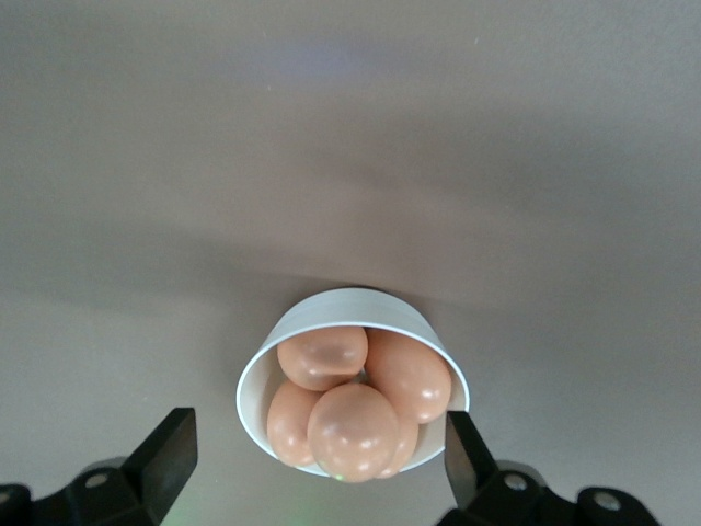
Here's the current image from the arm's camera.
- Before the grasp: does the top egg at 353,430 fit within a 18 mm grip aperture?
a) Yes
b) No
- b)
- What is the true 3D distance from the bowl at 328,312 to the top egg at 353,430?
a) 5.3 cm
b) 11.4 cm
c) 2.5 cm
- a)
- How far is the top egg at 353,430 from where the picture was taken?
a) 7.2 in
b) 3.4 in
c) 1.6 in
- a)
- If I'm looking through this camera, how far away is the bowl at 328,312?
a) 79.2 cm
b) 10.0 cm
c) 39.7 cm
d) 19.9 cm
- d)
